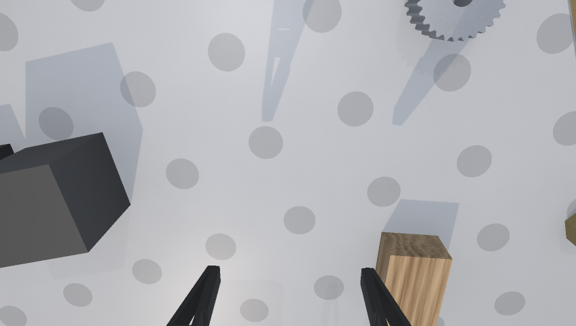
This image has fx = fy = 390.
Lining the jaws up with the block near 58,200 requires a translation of 8.0 centimetres left and 2.2 centimetres up.
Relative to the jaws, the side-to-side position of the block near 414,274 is 5.2 centimetres right.
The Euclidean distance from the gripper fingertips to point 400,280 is 5.9 centimetres.
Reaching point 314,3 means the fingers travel 0.9 centimetres right, 8.6 centimetres up and 4.8 centimetres forward.
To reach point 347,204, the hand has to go right.
